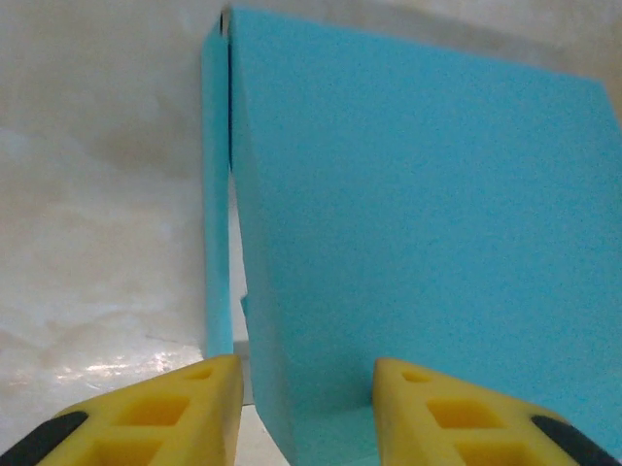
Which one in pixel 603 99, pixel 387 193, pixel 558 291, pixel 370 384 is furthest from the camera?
pixel 603 99

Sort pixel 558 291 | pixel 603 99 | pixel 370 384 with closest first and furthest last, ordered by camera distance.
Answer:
pixel 370 384 → pixel 558 291 → pixel 603 99

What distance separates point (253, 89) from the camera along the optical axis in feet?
0.380

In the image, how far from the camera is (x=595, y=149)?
17.8cm

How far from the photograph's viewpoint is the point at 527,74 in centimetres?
17.2

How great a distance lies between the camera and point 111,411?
0.065m

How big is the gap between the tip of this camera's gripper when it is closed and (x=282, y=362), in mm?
8

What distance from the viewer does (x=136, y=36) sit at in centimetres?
12.9

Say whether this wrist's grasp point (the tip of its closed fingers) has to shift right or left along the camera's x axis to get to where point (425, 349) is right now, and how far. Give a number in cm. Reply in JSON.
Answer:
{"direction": "right", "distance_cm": 3.6}

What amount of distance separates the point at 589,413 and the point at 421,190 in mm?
101

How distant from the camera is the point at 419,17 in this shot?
0.569ft

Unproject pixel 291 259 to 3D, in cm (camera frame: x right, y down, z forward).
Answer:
(-0.4, 0.6, 10.6)

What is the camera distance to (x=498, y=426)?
0.207 ft

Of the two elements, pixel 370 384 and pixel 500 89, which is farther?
pixel 500 89

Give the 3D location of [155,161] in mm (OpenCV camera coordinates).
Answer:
(-55, -28, 141)

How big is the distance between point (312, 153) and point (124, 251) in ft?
0.266

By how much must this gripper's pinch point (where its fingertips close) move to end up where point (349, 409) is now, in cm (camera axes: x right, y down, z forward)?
(1.1, 1.1, 0.6)

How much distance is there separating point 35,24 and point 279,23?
7.6 centimetres

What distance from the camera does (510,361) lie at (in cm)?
12.7

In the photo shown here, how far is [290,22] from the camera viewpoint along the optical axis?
0.127 meters

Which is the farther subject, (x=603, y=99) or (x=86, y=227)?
(x=603, y=99)

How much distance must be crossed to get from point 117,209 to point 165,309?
0.146 ft

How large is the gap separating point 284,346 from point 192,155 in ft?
0.277

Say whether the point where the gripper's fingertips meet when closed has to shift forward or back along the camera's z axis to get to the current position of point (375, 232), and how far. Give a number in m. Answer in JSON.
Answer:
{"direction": "forward", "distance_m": 0.025}

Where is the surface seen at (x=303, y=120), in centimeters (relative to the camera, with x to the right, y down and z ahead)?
(0.0, -3.6, 12.0)

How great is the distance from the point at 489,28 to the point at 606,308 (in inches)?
5.62
